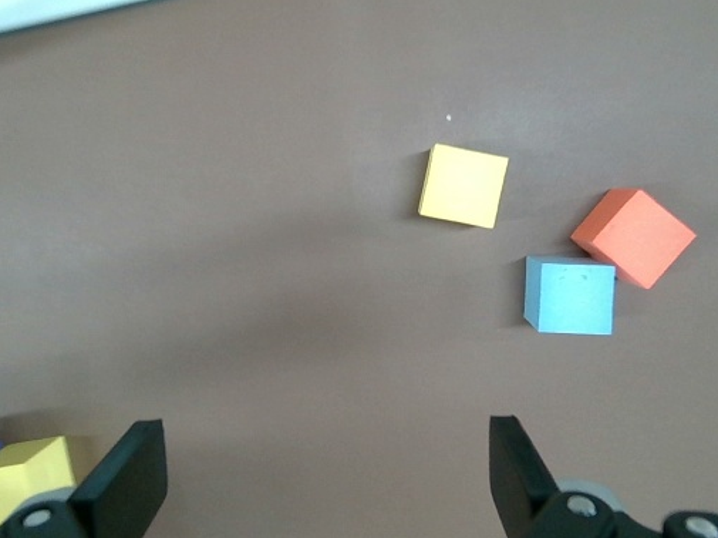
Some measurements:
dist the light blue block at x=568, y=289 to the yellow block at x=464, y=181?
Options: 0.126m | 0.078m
0.126m
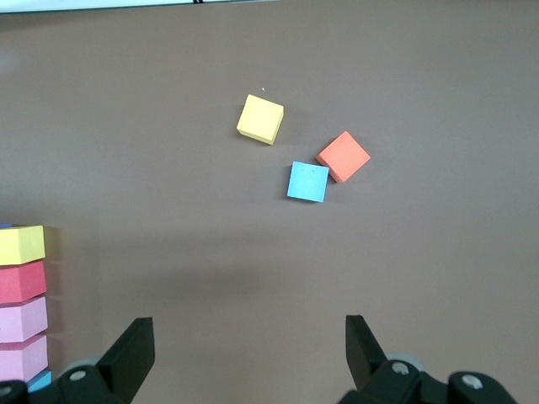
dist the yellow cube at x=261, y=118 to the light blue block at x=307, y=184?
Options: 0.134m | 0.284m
0.134m
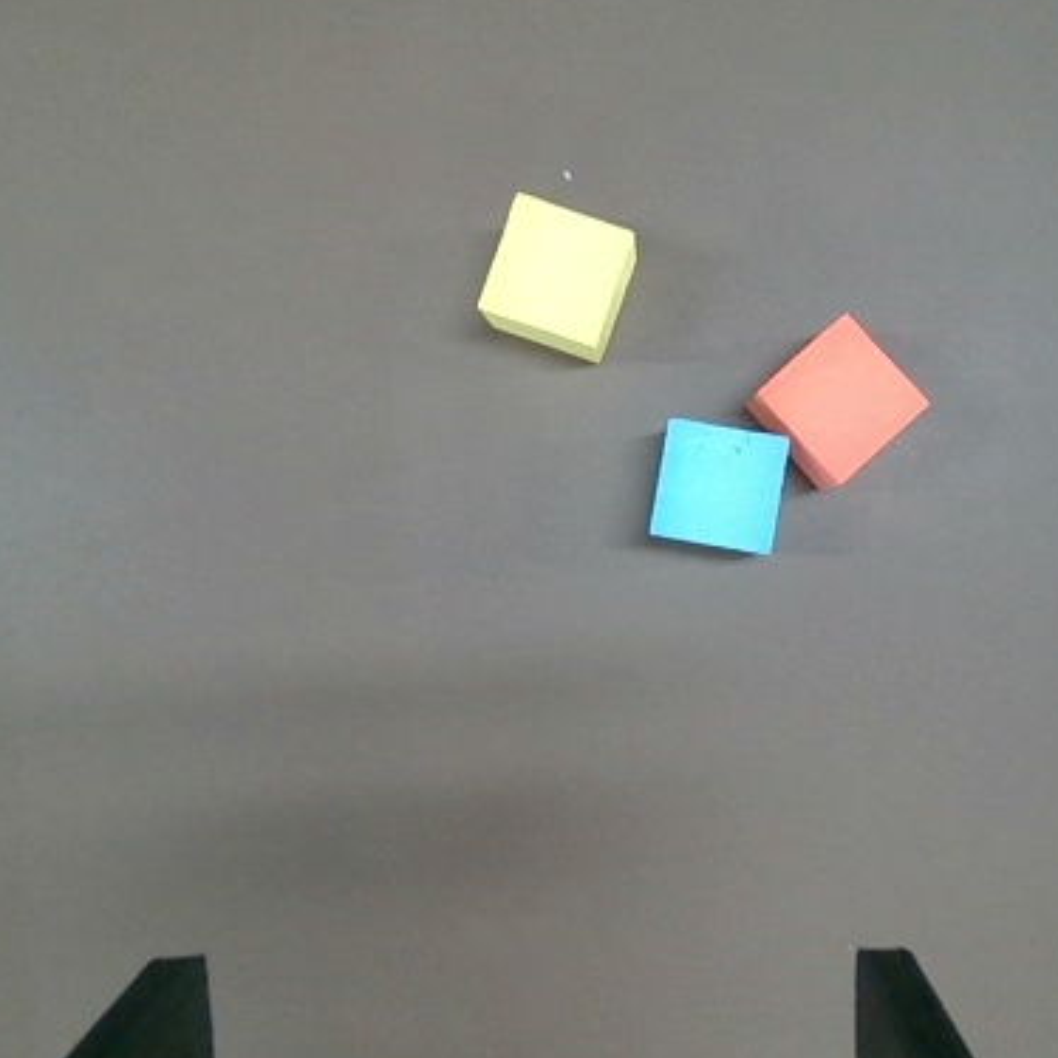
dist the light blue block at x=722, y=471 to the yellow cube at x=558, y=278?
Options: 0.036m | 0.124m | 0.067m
0.124m
